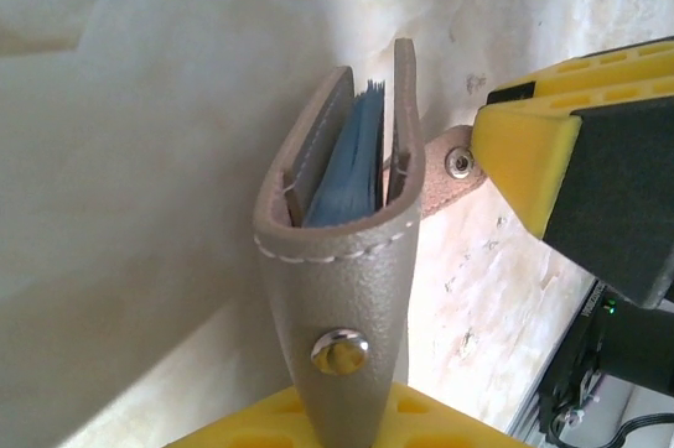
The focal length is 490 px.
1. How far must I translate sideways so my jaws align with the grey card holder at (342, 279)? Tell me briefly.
Should be 0.1 centimeters to the left.
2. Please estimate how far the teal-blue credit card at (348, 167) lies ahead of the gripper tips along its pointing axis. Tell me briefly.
It's 0.6 centimeters.
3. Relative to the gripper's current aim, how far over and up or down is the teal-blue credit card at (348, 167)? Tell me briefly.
Adjust 0.0 centimeters to the left and 4.7 centimeters up.
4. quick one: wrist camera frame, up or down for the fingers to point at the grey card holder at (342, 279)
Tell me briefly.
I'd say up.
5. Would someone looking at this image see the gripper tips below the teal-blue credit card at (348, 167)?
Yes.
